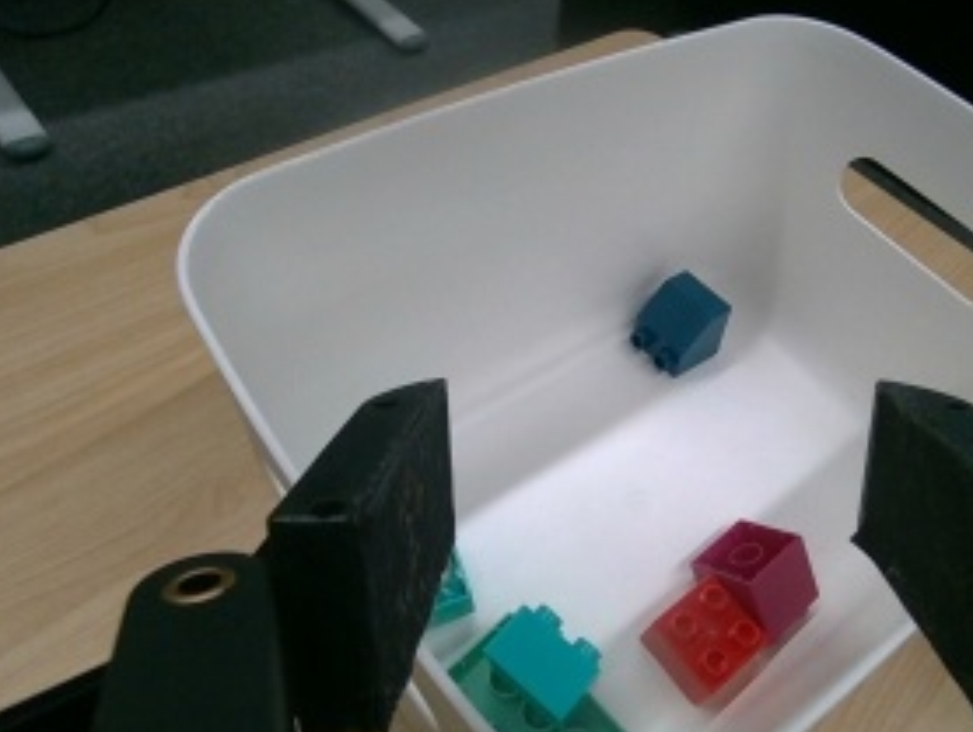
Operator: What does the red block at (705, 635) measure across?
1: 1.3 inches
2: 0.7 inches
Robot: 1
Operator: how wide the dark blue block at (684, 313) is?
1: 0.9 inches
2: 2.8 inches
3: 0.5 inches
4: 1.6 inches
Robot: 4
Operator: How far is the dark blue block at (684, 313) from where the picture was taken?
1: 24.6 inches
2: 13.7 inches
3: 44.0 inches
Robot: 2
